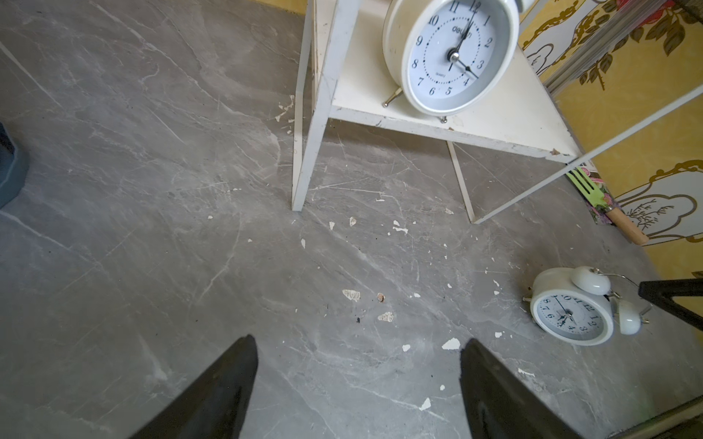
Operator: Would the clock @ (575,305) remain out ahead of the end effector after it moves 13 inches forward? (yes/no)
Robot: no
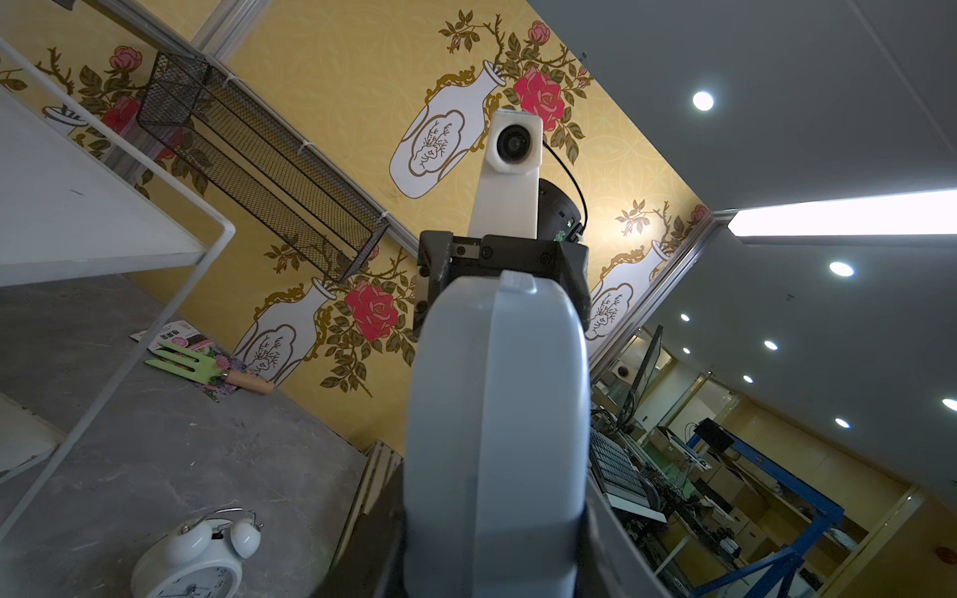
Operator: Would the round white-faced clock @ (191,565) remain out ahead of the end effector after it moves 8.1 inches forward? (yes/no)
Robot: no
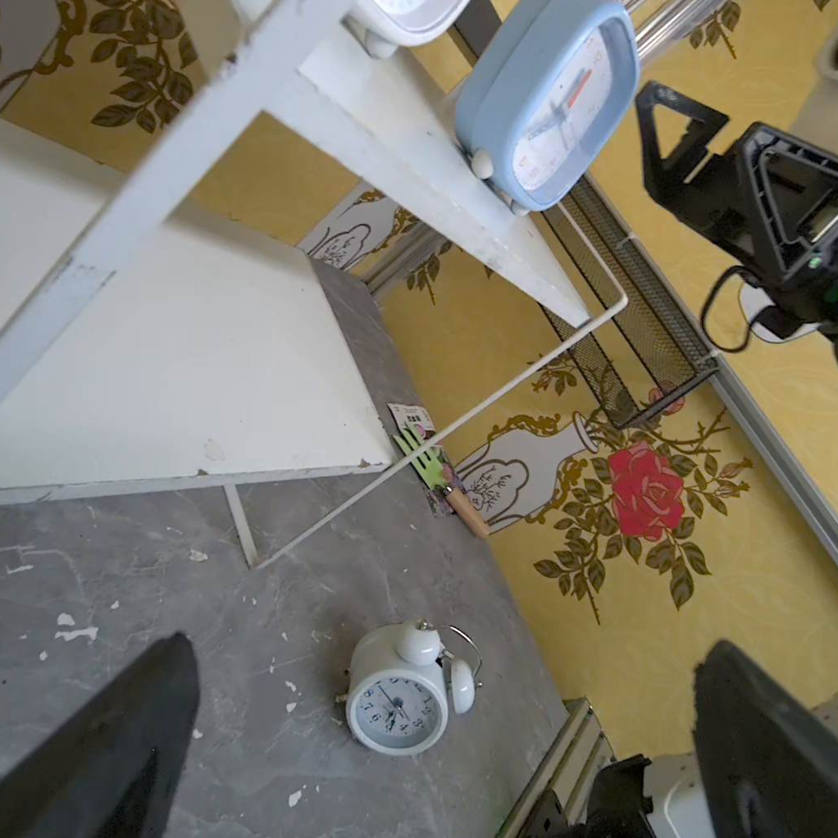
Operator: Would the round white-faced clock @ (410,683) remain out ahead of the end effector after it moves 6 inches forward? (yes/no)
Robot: yes
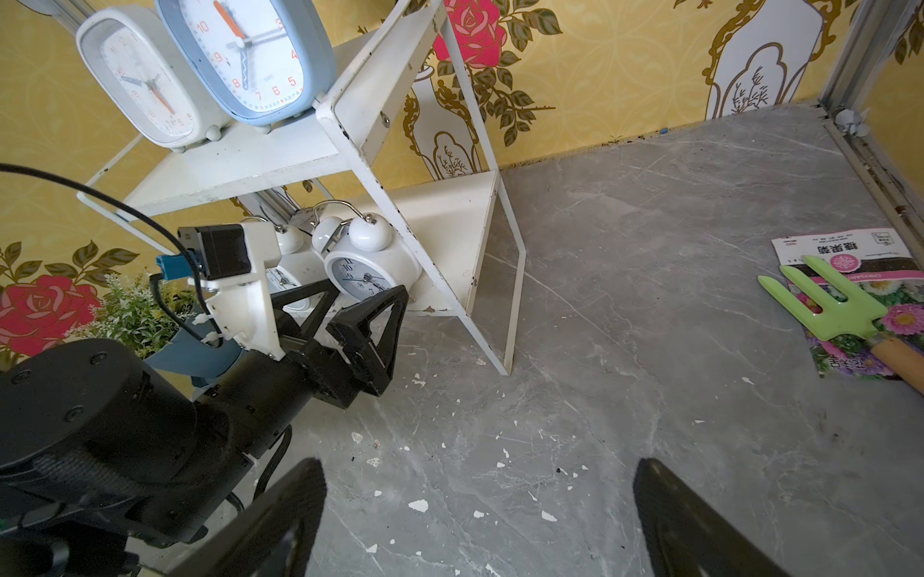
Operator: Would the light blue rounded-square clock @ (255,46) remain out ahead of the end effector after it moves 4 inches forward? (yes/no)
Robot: yes
